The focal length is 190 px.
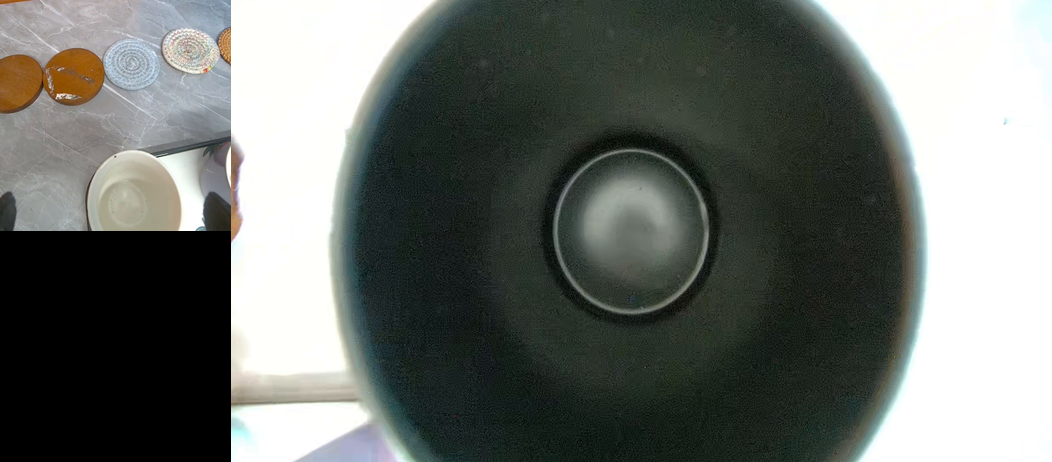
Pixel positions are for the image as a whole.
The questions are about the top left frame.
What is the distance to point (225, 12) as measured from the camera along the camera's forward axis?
41.4 centimetres

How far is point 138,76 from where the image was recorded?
0.343 m

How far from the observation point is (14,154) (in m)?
0.299

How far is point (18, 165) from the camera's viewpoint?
0.963 ft

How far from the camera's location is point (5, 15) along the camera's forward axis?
1.345 ft

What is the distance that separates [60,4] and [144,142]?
346 millimetres

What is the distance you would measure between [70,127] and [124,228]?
0.496 feet

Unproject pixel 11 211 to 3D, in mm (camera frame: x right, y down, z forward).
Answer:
(-49, 42, 95)

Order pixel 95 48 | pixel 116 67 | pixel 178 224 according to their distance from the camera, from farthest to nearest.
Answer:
pixel 95 48, pixel 116 67, pixel 178 224

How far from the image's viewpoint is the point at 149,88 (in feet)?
1.122

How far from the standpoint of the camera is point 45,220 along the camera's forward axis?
0.881 ft

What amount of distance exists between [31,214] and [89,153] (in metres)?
0.104

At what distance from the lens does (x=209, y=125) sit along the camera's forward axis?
12.52 inches

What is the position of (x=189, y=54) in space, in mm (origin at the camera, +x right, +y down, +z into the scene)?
(140, -109, 362)

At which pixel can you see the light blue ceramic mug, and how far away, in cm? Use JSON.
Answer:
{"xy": [135, 211], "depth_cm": 26.4}

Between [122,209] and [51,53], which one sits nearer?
[122,209]

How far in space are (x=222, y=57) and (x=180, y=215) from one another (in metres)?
0.303

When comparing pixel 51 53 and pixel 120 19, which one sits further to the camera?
pixel 120 19
